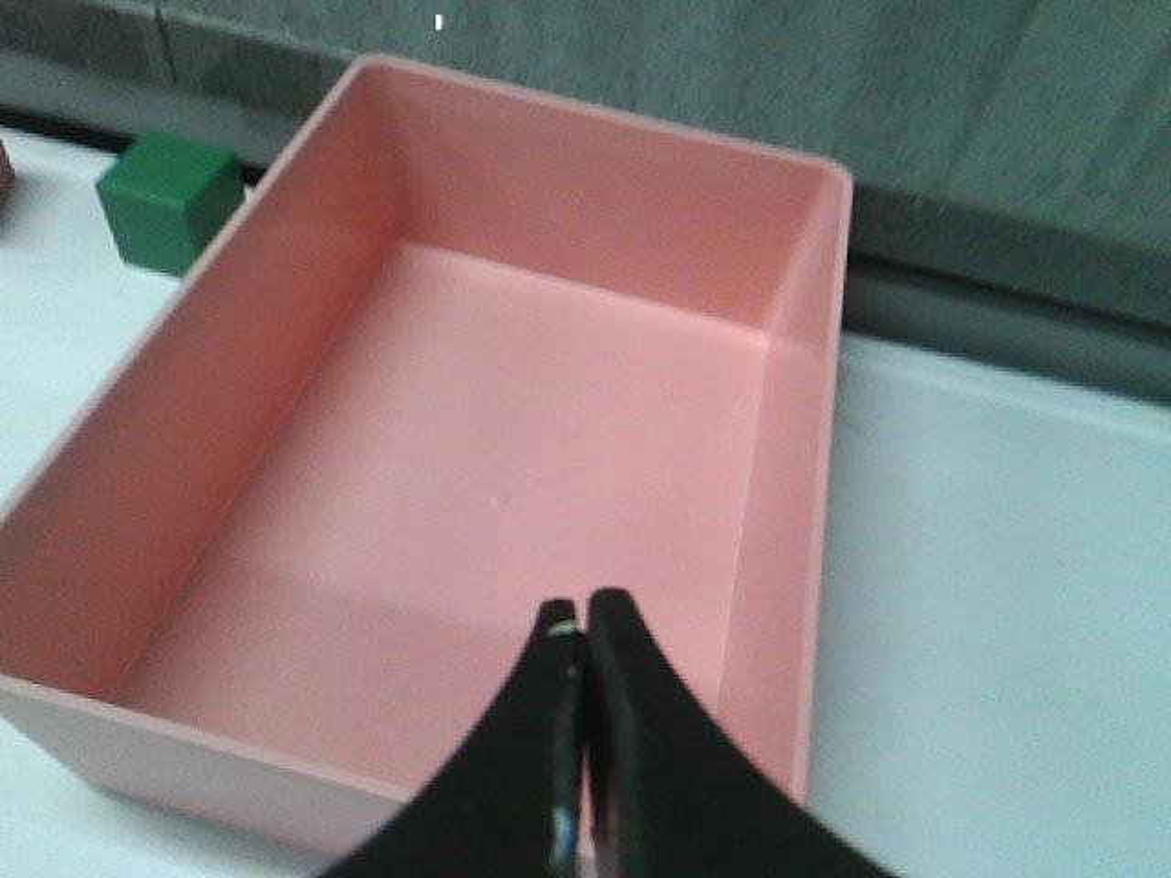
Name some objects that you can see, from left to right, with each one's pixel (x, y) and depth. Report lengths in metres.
- green cube: [163, 200], 0.442 m
- pink plastic bin: [471, 353], 0.460 m

